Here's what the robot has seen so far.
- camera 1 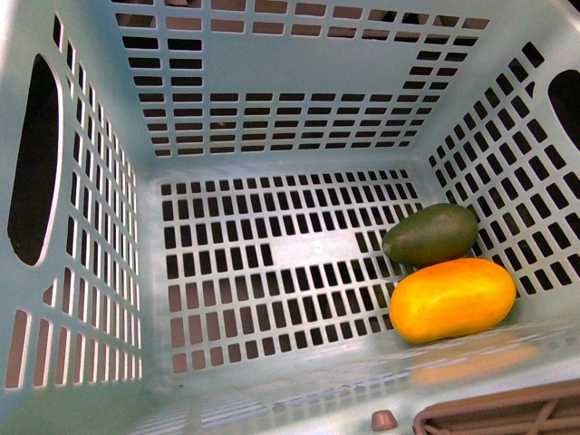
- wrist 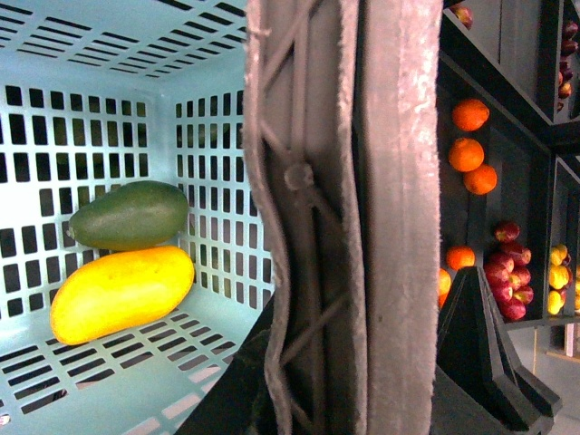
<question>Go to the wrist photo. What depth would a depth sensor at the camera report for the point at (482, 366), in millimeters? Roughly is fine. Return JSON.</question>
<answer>{"answer_mm": 184}</answer>
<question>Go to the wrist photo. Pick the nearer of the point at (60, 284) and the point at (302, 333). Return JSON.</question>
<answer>{"answer": "point at (302, 333)"}</answer>
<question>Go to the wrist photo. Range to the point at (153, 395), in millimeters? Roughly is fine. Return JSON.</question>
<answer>{"answer_mm": 235}</answer>
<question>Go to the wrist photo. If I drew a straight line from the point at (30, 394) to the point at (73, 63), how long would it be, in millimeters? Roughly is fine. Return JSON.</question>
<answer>{"answer_mm": 225}</answer>
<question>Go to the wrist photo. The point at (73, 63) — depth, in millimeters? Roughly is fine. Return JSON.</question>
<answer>{"answer_mm": 257}</answer>
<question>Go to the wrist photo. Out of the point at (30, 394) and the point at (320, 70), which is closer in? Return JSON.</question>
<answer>{"answer": "point at (320, 70)"}</answer>
